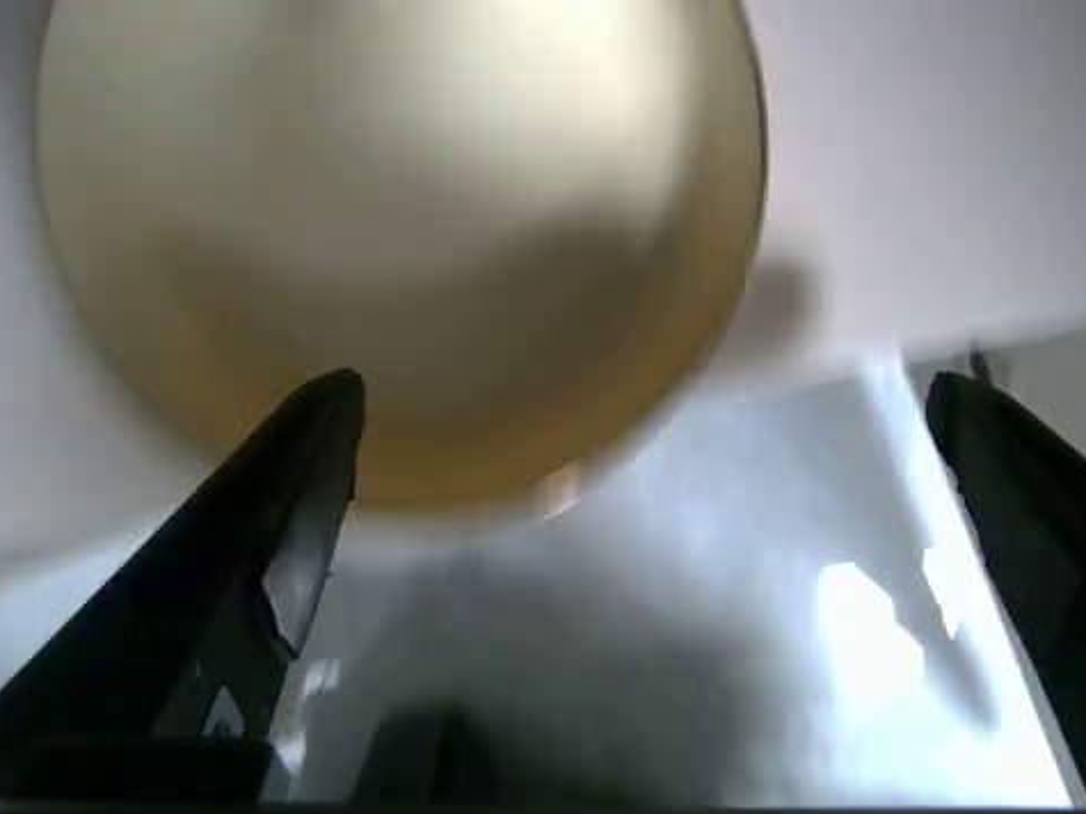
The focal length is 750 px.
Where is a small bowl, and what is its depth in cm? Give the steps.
Pixel: (394, 206)
Endpoints: (56, 256), (753, 256)
Span in the image = 753 - 56 = 697 px
Real span: about 15.8 cm
Depth = focal length * real span / span in the image = 750 * 15.8 / 697 = 17.0 cm
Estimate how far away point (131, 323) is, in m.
0.174
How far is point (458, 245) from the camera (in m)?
0.184
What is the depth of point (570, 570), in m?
0.591
